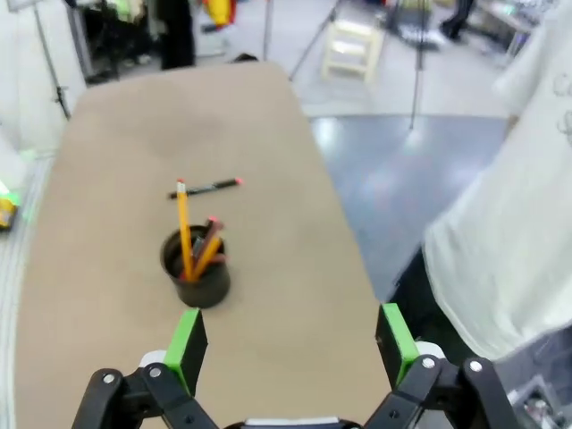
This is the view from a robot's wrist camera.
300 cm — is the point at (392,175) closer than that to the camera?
Yes.

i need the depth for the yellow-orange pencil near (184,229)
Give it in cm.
40.1 cm.

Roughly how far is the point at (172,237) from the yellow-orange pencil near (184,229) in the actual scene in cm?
2.2 cm.

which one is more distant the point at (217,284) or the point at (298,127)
The point at (298,127).

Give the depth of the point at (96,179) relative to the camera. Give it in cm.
57.8 cm.

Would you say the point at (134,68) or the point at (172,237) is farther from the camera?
The point at (134,68).

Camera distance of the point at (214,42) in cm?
274.1 cm.

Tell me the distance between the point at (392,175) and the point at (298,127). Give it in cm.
146.4 cm.

